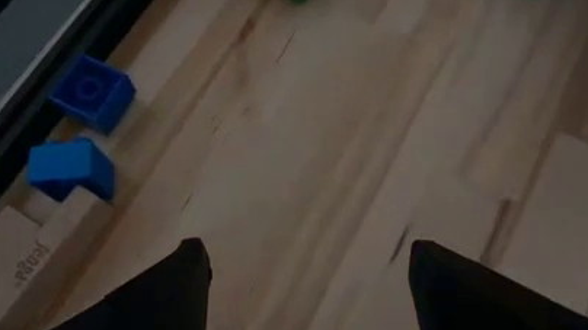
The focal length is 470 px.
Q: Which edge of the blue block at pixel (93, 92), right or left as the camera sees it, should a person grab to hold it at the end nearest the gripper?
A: right
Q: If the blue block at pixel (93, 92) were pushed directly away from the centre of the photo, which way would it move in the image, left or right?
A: left
